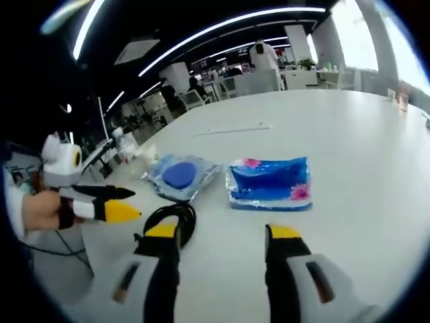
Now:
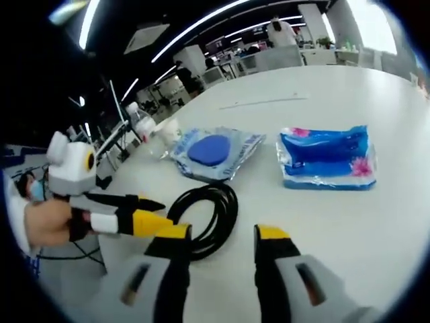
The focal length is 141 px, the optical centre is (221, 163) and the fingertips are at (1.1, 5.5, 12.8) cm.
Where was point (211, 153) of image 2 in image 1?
[180, 178]
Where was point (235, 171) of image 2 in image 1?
[194, 194]
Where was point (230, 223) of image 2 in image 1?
[187, 235]
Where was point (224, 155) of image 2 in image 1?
[190, 180]
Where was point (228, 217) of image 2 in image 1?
[187, 230]
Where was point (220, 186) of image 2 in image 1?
[184, 205]
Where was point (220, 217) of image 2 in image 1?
[181, 229]
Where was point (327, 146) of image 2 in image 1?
[268, 176]
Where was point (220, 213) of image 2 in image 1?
[182, 227]
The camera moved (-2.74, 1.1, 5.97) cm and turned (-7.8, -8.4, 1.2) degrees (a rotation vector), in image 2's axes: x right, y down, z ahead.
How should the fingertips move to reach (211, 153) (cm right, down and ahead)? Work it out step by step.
In image 1: (180, 178)
Lens distortion: small
Without the rotation = (180, 178) rotated by (7.8, 8.4, -1.2) degrees = (202, 159)
Disparity in x = 202 - 211 = -9 px, too small to triangulate
Estimated depth ≈ 25.8 cm
Right of the camera = (x - centre x) × depth / focal length = (211 - 221) × 25.8 / 141 = -1.8 cm
Down from the camera = (y - centre y) × depth / focal length = (153 - 163) × 25.8 / 141 = -1.8 cm
Offset = (right, down, depth) - fingertips = (-1.8, -1.8, 25.8) - (1.1, 5.5, 12.8) = (-2.9, -7.3, 13.0) cm
If I closed now, would that point be between the fingertips? no
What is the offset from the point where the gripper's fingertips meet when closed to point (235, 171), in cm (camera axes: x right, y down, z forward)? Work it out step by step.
In image 1: (194, 194)
Lens distortion: small
Without the rotation = (194, 194) rotated by (7.8, 8.4, -1.2) degrees = (216, 174)
Disparity in x = 216 - 235 = -19 px
Pixels from centre = 216 - 221 = -5 px
Depth = (focal length × move right - pixels from centre × move ahead) / disparity = (141 × (-2.74) - (-5) × 5.97) / (-19) = (-386.34 - (-29.85)) / (-19) = -356.49 / (-19) = 18.8 cm
Right of the camera = (x - centre x) × depth / focal length = (235 - 221) × 18.8 / 141 = 1.9 cm
Down from the camera = (y - centre y) × depth / focal length = (171 - 163) × 18.8 / 141 = 1.1 cm
Offset = (right, down, depth) - fingertips = (1.9, 1.1, 18.8) - (1.1, 5.5, 12.8) = (0.8, -4.4, 6.0) cm
If I closed now, would that point be between the fingertips? no
